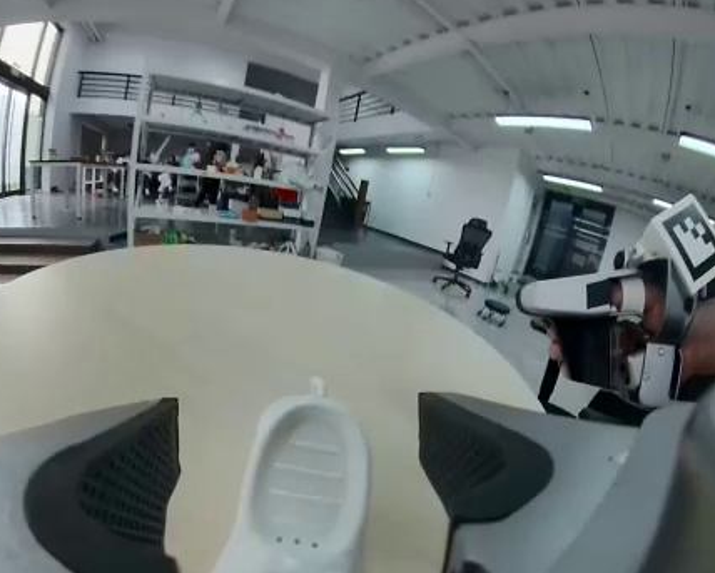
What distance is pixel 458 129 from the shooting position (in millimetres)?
4044

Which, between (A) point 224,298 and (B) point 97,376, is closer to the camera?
(B) point 97,376

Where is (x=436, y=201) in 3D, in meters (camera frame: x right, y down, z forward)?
(1.770, -1.828, 5.394)

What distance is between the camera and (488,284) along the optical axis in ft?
16.242

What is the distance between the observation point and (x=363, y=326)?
513 mm

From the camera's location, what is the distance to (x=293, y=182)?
2.336m

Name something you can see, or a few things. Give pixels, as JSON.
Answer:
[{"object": "white soap dish", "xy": [299, 507]}]

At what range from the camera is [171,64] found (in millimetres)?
3694

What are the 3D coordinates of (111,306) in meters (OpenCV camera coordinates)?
(-0.407, 0.039, 0.296)

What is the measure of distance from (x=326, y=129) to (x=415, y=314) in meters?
2.773

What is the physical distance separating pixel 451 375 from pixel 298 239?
284.6cm

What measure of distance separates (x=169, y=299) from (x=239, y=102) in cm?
265.6

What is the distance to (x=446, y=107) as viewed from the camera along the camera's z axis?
3536mm

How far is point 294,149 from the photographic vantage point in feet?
7.646

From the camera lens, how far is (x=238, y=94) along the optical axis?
1.798m

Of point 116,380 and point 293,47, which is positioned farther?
point 293,47

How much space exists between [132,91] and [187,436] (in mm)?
8006
